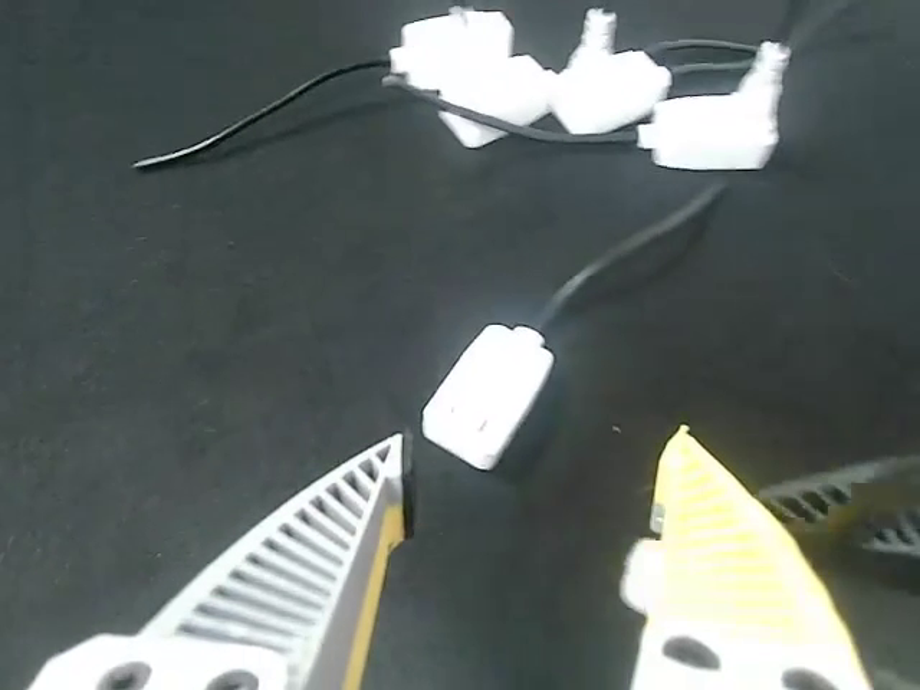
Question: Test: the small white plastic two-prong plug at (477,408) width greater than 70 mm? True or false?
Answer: false

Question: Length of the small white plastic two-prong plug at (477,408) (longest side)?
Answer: 56 mm

